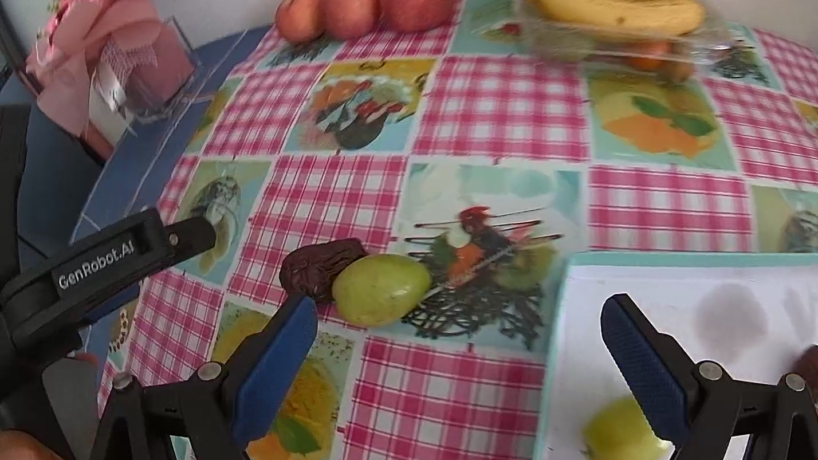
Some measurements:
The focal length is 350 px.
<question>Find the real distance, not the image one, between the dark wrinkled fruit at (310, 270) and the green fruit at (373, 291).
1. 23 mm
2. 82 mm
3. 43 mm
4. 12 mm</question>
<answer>3</answer>
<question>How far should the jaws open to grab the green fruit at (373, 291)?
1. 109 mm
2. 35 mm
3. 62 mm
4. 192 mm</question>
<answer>2</answer>
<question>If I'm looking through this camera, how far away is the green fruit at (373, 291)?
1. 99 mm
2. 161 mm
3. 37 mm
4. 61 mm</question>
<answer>2</answer>
